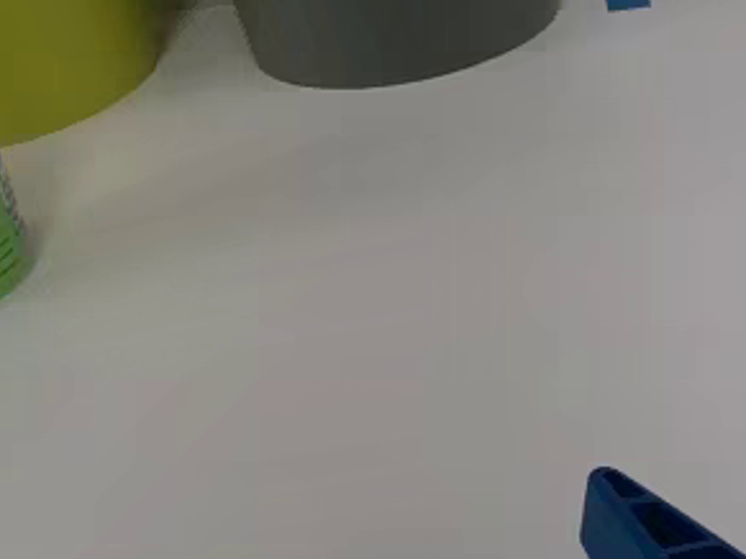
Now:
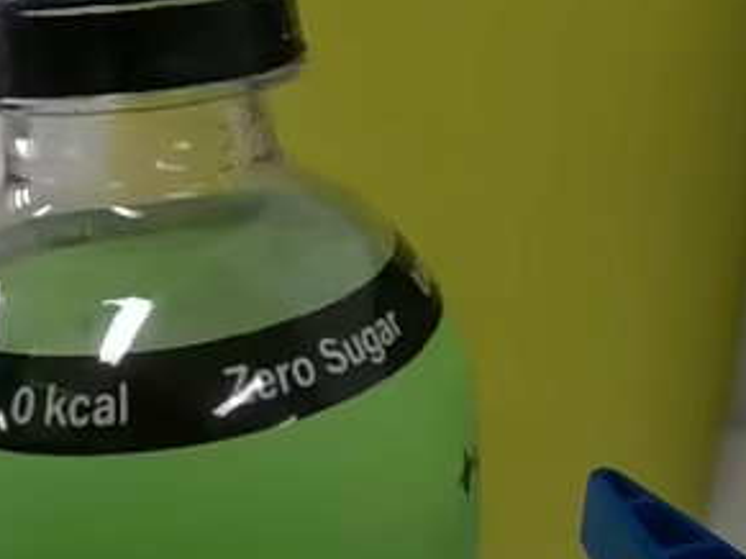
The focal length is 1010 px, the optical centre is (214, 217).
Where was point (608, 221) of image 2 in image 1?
out of view
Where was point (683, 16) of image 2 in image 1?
out of view
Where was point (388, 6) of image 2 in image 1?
out of view
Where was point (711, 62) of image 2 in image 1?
out of view
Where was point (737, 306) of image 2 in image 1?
out of view
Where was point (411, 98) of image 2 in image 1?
out of view
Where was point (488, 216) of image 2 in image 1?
out of view
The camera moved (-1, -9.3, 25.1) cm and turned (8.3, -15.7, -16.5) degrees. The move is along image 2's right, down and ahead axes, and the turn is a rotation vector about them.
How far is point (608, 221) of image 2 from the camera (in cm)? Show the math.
Match in image 1: out of view, so can't triangulate
Estimated depth ≈ 22.0 cm
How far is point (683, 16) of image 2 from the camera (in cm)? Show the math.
Match in image 1: out of view, so can't triangulate
Estimated depth ≈ 20.6 cm
